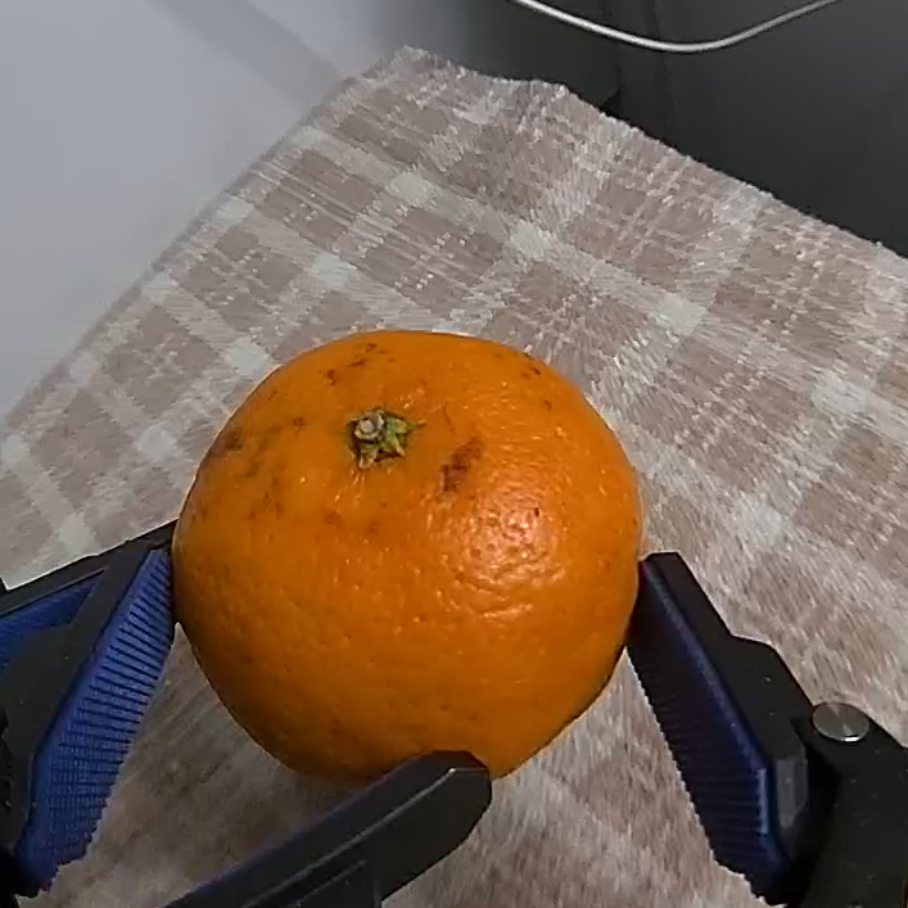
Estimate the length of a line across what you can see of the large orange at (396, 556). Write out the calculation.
True span ≈ 6.4 cm
Endpoints: (174, 556), (636, 556)
Span in pixels = 636 - 174 = 462 px
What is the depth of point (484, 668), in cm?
9.0
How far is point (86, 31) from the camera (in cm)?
22.4
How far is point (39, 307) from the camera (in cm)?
25.8
